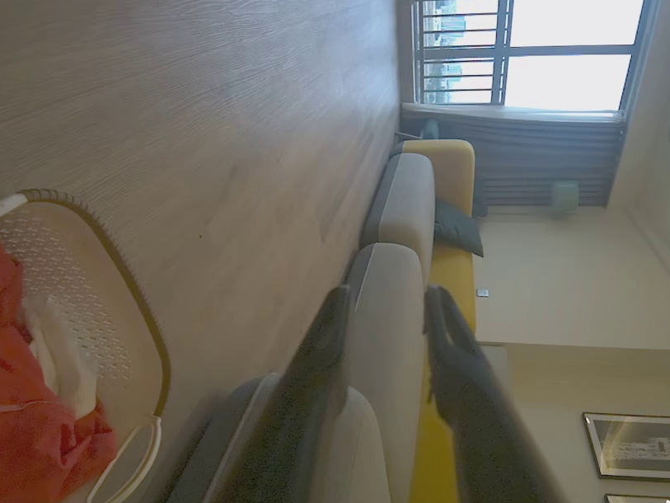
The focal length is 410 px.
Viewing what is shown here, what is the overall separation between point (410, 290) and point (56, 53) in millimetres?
1420

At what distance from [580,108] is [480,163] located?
109.6cm

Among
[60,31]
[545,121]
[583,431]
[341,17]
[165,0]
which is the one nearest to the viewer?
[60,31]

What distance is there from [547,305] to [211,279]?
8.851 feet

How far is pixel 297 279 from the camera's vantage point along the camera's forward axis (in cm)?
138.1

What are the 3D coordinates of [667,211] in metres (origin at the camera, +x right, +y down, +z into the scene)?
(2.987, -0.363, 3.194)

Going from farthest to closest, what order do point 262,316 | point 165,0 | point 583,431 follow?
point 583,431
point 262,316
point 165,0

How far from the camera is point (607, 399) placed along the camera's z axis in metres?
2.492

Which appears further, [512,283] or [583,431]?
[512,283]

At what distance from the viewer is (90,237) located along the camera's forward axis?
0.447 meters

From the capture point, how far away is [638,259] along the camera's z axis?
311.2 centimetres

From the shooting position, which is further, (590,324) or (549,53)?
(549,53)

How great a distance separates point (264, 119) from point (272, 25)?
27.3cm

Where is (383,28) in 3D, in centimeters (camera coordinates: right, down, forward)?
(33.8, -158.5, 282.1)

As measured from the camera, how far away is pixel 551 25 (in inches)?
130.05

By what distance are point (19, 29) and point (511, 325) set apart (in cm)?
285.1

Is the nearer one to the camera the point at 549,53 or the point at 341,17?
the point at 341,17

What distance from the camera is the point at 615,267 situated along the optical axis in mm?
3079

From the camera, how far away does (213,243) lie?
914 mm

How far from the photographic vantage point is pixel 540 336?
2.617m

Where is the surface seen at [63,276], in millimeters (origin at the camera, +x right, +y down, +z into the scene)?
(-292, 27, 482)

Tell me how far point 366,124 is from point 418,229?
2.286 feet

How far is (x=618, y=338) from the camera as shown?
249.6cm
